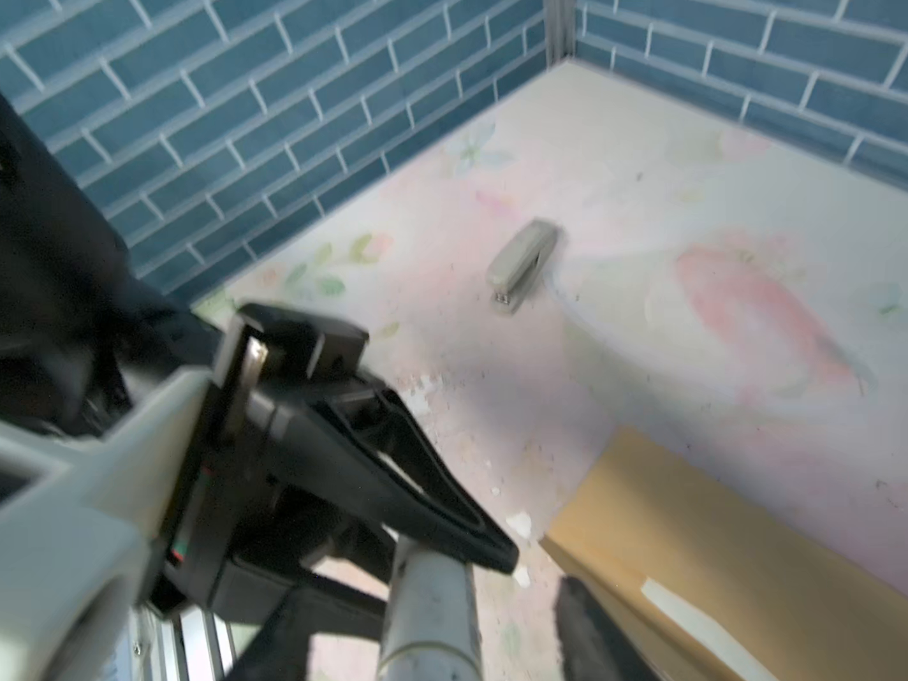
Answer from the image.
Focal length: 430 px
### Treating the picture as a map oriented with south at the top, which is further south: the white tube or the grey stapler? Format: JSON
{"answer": "the grey stapler"}

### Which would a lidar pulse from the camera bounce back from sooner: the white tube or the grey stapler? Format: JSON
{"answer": "the white tube"}

